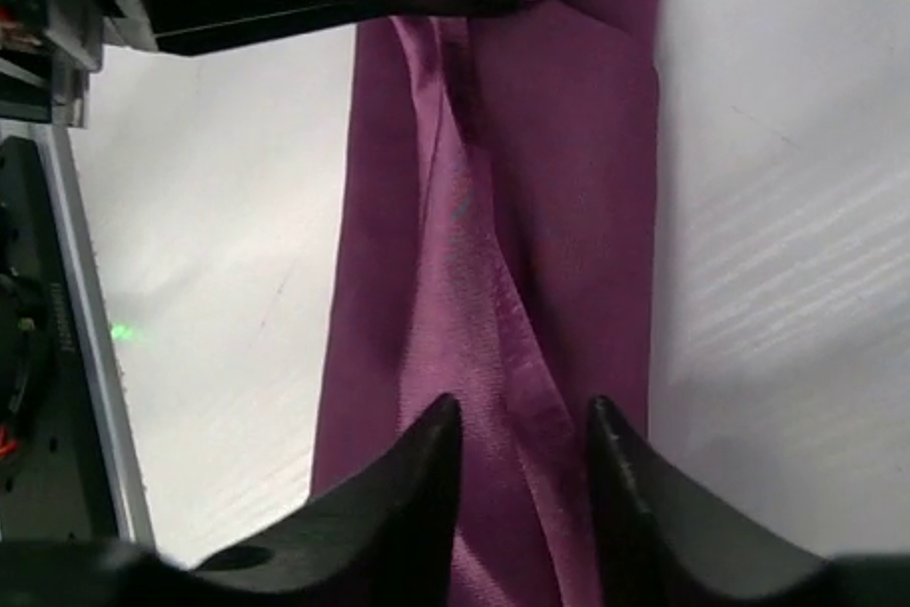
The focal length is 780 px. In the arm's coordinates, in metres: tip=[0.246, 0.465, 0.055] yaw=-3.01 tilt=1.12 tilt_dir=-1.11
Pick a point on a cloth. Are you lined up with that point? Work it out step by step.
Cloth: at (497, 232)
Going straight down, the gripper lands at: (576, 408)
Offset right in the picture ≈ -0.021 m
Offset up in the picture ≈ 0.041 m
Picture right, in the arm's axes = (cos(yaw), sin(yaw)) = (cos(-3.01), sin(-3.01)) = (-0.991, -0.131)
Picture up, in the arm's axes = (-sin(yaw), cos(yaw)) = (0.131, -0.991)
Move = offset right × picture right + offset up × picture up = -0.021 × (-0.991, -0.131) + 0.041 × (0.131, -0.991) = (0.026, -0.038) m
New position = tip + move = (0.246, 0.465) + (0.026, -0.038) = (0.272, 0.427) m
Length of the move = √(0.026² + (-0.038)²) = 0.046 m
Lined up (within 0.02 m)? 0.046 ≥ 0.02, so no
